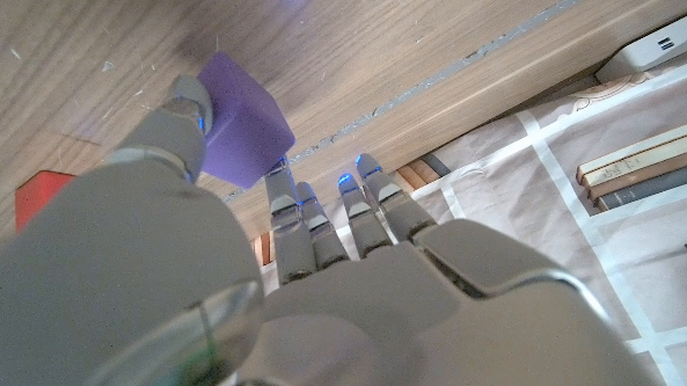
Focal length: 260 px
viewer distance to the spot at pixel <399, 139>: 0.415 m
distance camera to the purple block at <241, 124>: 0.125 m
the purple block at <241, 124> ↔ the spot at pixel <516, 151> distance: 0.486 m
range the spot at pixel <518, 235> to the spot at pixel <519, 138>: 0.152 m
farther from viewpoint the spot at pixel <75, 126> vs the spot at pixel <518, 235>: The spot at pixel <518, 235>
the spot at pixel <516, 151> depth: 0.464 m
